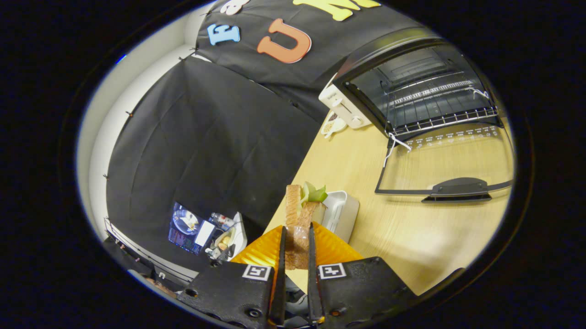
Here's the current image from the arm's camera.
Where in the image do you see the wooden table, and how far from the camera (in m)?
[411, 233], 0.138 meters
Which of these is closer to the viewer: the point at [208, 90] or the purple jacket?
not found
